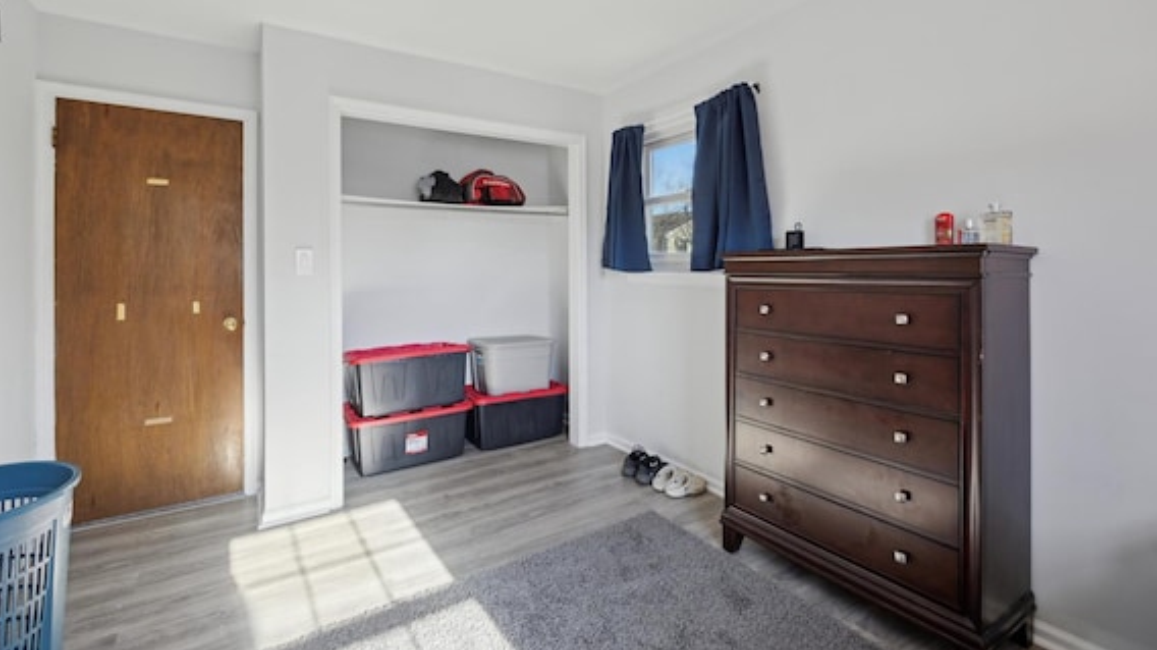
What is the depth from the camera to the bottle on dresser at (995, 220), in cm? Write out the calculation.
Edge pixels: (996, 201), (996, 244)
Real size across the line of sight ≈ 14.0 cm
Size in pixels = 244 − 201 = 43 px
Focal length ≈ 530 px
Distance from the camera = focal length × real size / size in pixels = 530 × 14.0 / 43 = 172.6 cm
